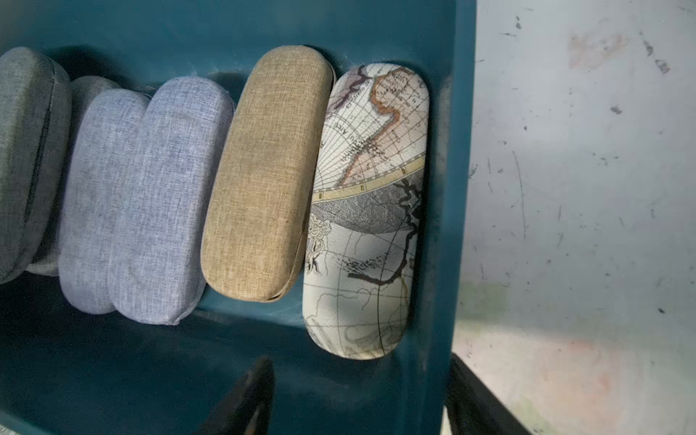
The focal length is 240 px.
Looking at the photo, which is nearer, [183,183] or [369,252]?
[369,252]

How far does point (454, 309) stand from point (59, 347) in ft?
0.839

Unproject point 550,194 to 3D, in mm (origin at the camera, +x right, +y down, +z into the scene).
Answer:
(119, -16, 144)

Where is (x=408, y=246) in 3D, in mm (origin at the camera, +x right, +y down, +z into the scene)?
(31, 11, 126)

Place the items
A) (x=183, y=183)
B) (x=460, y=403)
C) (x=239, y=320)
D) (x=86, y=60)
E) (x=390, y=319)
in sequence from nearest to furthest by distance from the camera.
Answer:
(x=460, y=403) → (x=390, y=319) → (x=183, y=183) → (x=239, y=320) → (x=86, y=60)

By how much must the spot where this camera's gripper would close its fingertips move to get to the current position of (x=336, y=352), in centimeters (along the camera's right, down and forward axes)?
(-0.7, 1.5, 3.7)

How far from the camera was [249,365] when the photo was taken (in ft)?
0.512

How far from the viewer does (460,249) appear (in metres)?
0.084

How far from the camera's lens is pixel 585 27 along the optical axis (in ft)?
0.491

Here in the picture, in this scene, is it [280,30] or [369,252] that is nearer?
[369,252]

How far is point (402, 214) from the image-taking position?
0.417 feet

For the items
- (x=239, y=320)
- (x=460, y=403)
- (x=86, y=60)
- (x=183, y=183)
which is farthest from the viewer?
(x=86, y=60)

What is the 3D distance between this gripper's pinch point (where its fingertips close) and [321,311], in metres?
0.038

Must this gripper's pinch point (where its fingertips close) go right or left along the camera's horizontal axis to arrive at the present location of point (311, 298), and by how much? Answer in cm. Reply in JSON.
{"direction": "left", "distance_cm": 2.1}

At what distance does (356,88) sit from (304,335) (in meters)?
0.150

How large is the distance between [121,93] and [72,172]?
0.215ft

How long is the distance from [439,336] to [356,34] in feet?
0.561

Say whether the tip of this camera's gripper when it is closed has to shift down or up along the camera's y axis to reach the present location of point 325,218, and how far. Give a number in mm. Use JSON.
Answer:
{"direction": "up", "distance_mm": 53}

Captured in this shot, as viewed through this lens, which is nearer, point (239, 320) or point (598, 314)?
point (598, 314)

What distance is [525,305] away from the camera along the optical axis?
5.54 inches

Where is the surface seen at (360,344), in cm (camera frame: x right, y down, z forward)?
(0.6, 5.9, 12.7)

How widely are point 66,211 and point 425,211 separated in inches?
10.02

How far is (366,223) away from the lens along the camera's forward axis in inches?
5.09

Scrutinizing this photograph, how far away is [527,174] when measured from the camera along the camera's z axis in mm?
148

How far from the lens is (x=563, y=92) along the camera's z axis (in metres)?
0.148

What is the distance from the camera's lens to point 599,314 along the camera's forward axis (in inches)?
5.20

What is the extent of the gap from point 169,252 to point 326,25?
17.0 centimetres
